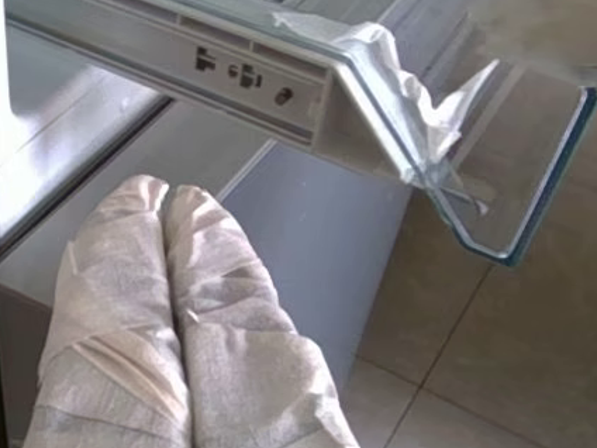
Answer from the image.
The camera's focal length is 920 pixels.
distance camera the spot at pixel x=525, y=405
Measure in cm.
143.1 cm
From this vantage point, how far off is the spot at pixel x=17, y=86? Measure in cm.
38.7 cm
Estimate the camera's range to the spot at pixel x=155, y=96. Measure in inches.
18.1 in
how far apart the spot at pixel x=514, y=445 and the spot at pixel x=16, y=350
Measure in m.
1.094 m
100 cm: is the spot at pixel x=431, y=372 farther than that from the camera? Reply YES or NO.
YES
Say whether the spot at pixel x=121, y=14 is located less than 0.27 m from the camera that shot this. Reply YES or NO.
NO
